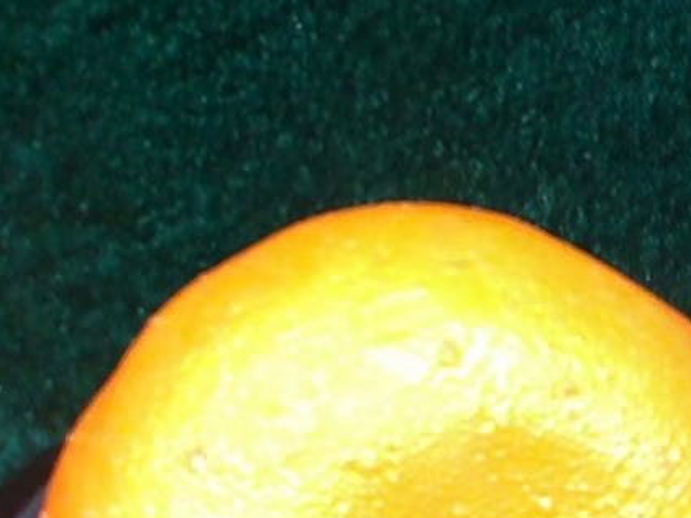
the depth at the spot at (558,405), in inches? Roughly is fine.
=> 3
Find the real distance, not the image one, between the spot at (509,515) and the spot at (253,210). (Unit: inches) Roughly is fine.
=> 3
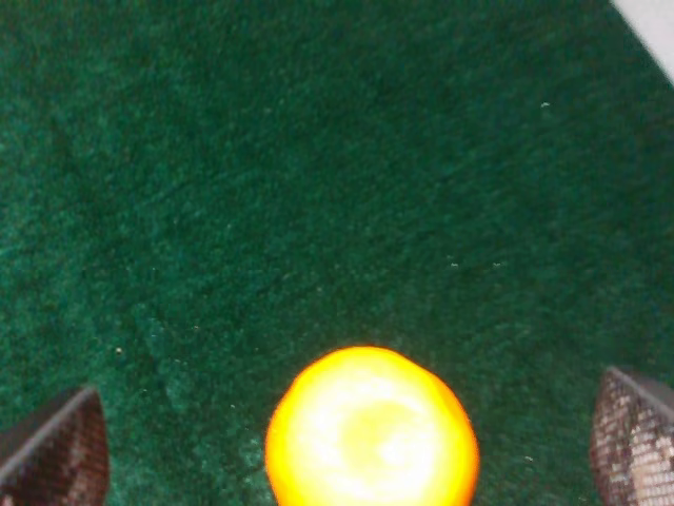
the depth at the spot at (654,162), in inches? Roughly is fine.
=> 12
Find the real distance, not the image one, between the spot at (363,149) and the spot at (245,239). (Unit: inches) Roughly is fine.
=> 3
